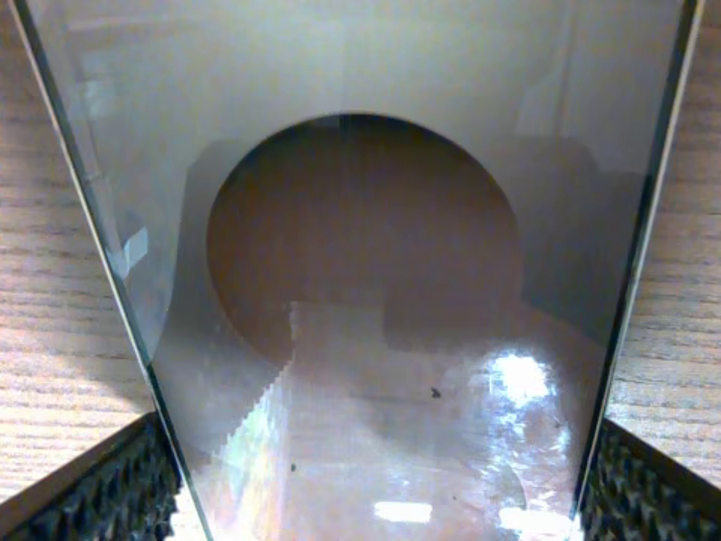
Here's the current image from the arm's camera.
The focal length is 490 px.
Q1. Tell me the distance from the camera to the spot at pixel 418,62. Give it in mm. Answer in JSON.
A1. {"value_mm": 65}

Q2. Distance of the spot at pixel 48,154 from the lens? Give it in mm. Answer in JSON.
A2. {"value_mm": 75}

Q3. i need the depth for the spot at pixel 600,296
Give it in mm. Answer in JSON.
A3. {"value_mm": 80}

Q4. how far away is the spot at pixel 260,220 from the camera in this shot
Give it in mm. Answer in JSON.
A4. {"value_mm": 77}

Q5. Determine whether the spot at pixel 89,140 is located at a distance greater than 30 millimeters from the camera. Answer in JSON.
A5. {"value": true}

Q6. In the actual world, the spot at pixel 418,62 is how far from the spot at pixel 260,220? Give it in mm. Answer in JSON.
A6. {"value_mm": 33}

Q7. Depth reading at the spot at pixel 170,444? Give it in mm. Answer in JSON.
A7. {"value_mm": 93}

